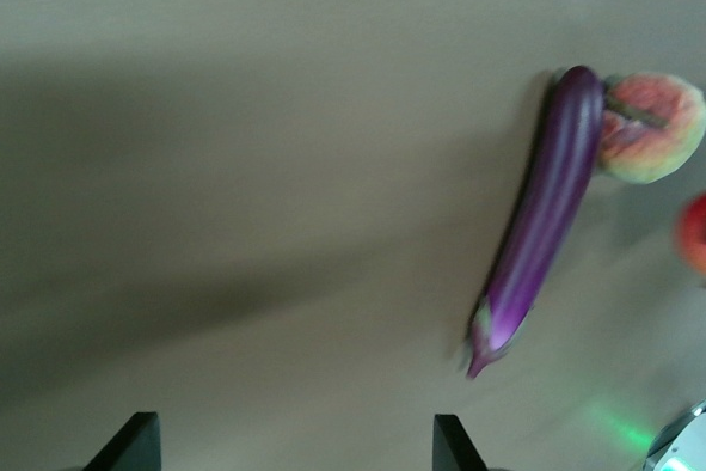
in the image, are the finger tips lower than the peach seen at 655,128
Yes.
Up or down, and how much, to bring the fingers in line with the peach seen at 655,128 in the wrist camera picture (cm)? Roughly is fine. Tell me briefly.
13cm up.
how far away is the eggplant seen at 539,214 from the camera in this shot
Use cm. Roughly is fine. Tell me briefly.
Roughly 34cm.
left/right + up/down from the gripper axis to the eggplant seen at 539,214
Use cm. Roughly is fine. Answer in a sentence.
Go 16cm to the right and 7cm up.
